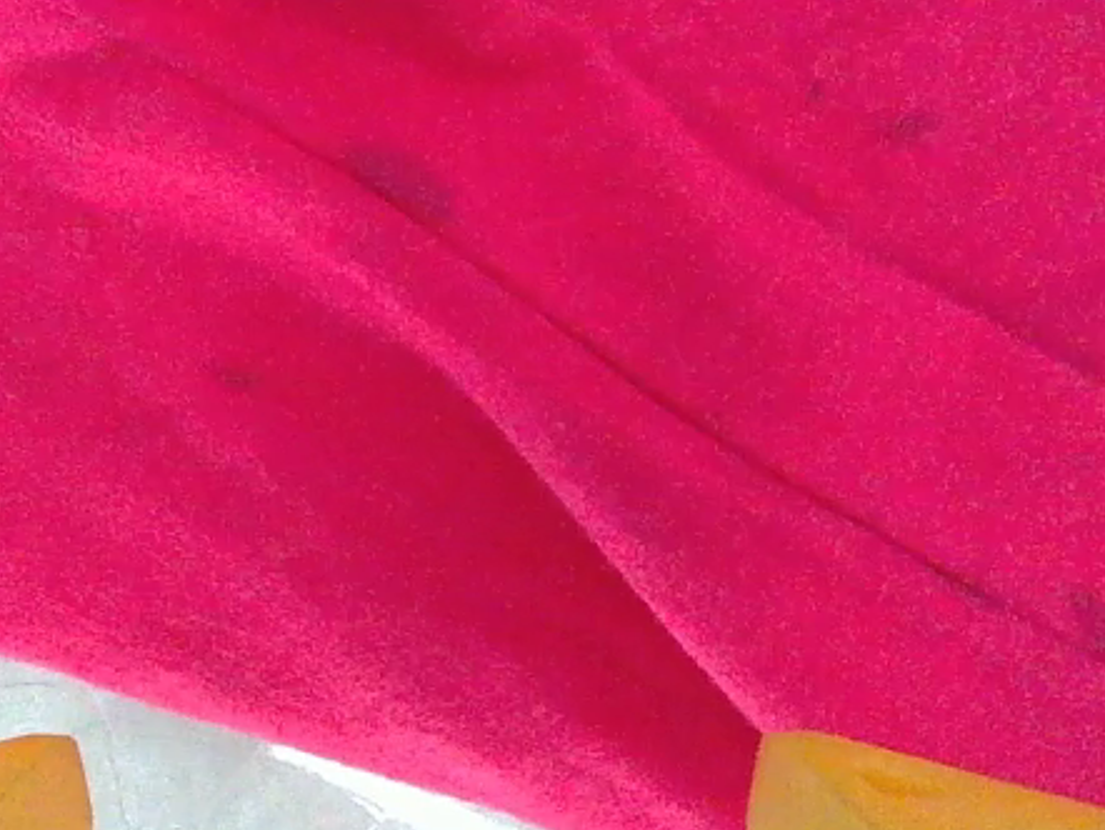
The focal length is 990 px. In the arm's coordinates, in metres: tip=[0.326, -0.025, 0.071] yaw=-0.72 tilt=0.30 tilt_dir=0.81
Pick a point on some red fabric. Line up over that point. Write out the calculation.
Red fabric: at (501, 311)
Going straight down, the gripper lands at: (412, 613)
Error right in the picture: about 0.013 m
Error up in the picture: about 0.043 m
Picture right, in the arm's axes = (cos(yaw), sin(yaw)) = (cos(-0.72), sin(-0.72)) = (0.752, -0.659)
Picture up, in the arm's axes = (-sin(yaw), cos(yaw)) = (0.659, 0.752)
Move = error right * picture right + error up * picture up = 0.013 * (0.752, -0.659) + 0.043 * (0.659, 0.752) = (0.038, 0.024) m
New position = tip + move = (0.326, -0.025) + (0.038, 0.024) = (0.364, -0.001) m
Length of the move = sqrt(0.038^2 + 0.024^2) = 0.045 m
Lined up already (within 0.02 m)? 0.045 >= 0.02, so no
